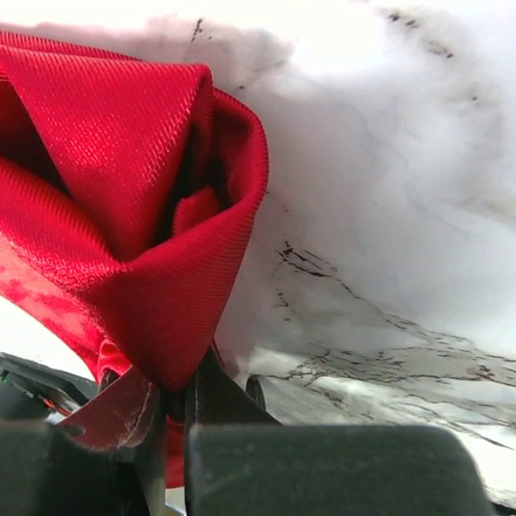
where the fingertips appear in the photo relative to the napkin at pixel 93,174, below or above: Below.
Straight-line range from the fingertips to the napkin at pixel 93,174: 3 inches.
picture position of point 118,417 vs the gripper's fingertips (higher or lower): Lower.
